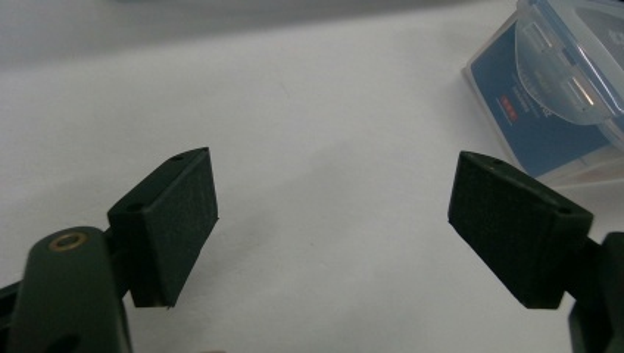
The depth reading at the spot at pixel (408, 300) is 15.0 centimetres.
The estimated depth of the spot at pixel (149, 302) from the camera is 7.5 centimetres.
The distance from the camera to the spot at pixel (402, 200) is 17.6 centimetres.
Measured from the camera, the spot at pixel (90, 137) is 13.5 centimetres away.
